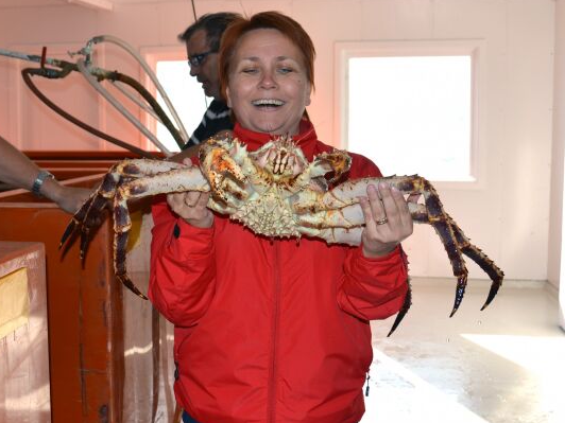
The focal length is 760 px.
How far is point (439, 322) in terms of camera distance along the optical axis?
22.5 ft

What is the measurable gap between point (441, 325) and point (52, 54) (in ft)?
18.3

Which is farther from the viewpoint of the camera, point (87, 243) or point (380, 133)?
point (380, 133)

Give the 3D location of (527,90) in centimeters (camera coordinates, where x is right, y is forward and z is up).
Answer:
(260, 845, 129)

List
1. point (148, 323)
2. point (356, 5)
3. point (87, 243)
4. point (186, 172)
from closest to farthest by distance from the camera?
point (186, 172) < point (87, 243) < point (148, 323) < point (356, 5)

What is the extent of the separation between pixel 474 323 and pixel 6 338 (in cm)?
573

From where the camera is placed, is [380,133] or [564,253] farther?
[380,133]

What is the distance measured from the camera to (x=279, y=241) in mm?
1940

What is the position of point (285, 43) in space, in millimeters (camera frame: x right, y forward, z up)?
(5, 1933, 424)

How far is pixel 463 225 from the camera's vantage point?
8.56 meters

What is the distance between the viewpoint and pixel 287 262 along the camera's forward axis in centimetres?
191

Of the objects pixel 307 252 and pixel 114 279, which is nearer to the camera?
pixel 307 252

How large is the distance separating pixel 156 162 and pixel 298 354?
623 millimetres

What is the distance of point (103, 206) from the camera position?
2101mm

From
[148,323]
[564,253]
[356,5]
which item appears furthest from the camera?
[356,5]

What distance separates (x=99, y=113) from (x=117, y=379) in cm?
662

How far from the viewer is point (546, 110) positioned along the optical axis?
844cm

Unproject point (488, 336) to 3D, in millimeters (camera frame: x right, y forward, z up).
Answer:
(1674, 6445, -1031)

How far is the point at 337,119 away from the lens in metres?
8.51

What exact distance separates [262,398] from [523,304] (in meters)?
6.29

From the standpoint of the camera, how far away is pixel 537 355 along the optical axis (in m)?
5.91

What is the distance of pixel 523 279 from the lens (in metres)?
8.55

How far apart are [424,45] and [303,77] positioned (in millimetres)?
6842
